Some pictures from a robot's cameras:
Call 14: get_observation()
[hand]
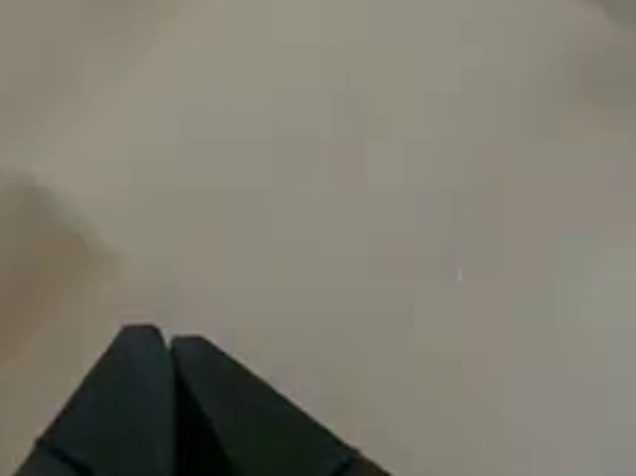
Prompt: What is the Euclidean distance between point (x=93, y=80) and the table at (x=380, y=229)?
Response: Around 6.0 centimeters

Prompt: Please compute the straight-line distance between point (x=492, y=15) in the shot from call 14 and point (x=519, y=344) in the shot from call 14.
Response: Around 6.1 centimeters

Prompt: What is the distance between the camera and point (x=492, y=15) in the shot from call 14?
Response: Around 18.8 centimeters

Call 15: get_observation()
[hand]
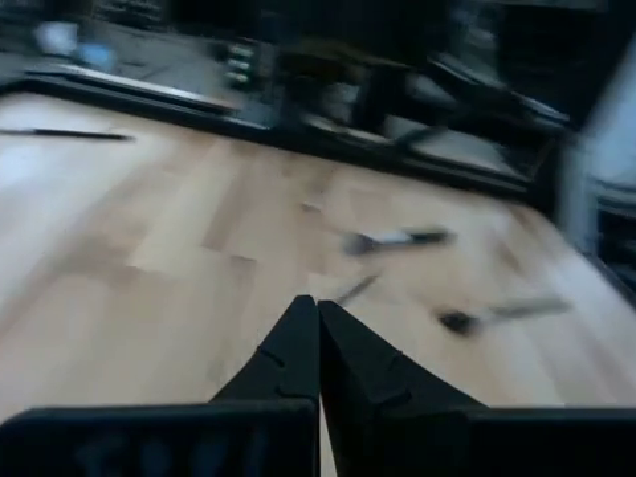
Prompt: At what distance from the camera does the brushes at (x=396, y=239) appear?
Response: Around 42.9 centimeters

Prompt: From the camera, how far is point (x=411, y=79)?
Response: Around 89.0 centimeters

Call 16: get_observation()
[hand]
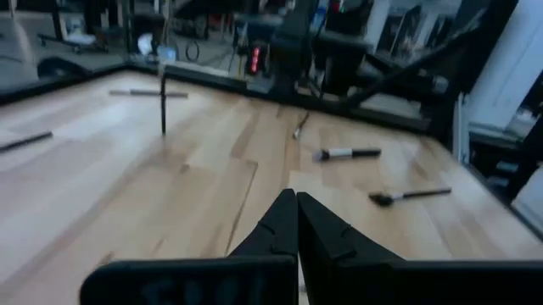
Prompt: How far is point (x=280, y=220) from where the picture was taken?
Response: Around 7.8 centimeters

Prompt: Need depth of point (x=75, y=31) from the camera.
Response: Around 361.9 centimeters

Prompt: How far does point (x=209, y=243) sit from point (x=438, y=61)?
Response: Around 57.2 centimeters

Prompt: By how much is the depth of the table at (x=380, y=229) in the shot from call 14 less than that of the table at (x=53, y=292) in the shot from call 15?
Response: 8.2 centimeters

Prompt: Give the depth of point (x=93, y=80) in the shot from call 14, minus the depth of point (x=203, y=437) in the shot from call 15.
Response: 14.5 centimeters

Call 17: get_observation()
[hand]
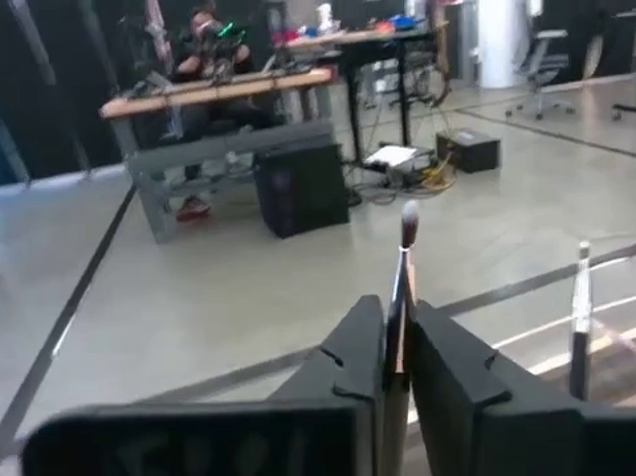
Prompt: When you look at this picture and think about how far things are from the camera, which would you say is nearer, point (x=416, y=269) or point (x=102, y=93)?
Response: Point (x=416, y=269)

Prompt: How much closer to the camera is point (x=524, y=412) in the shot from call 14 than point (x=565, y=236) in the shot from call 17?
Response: 181.3 centimeters

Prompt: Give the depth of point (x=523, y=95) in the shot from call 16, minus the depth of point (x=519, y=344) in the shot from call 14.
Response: 303.9 centimeters

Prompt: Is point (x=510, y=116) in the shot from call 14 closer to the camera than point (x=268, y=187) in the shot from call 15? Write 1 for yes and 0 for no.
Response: 1

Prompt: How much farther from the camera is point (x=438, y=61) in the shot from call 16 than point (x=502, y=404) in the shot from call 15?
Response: 28.0 centimeters

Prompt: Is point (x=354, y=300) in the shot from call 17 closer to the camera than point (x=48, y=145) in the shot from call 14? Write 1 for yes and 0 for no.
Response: 0

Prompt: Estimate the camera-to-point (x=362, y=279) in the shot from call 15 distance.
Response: Around 36.1 centimeters

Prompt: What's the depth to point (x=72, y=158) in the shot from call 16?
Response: Around 30.3 centimeters

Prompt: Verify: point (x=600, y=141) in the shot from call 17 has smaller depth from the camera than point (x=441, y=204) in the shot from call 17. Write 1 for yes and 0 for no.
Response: 0

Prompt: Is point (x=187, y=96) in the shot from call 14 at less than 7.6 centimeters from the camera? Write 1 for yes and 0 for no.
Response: 0

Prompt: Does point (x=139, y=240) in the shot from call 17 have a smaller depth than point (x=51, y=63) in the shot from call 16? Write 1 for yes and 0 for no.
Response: 0

